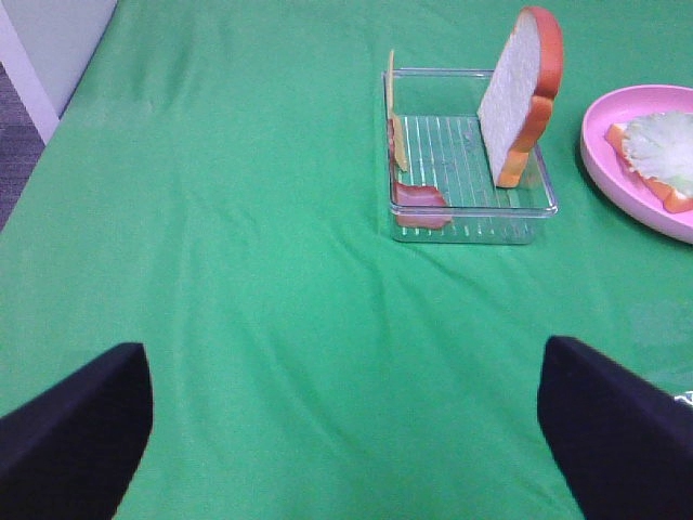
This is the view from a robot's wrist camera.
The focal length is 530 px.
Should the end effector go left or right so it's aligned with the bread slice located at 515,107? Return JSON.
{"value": "right"}
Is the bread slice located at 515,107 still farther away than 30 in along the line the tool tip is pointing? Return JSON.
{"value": false}
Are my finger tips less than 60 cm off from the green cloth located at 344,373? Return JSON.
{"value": true}
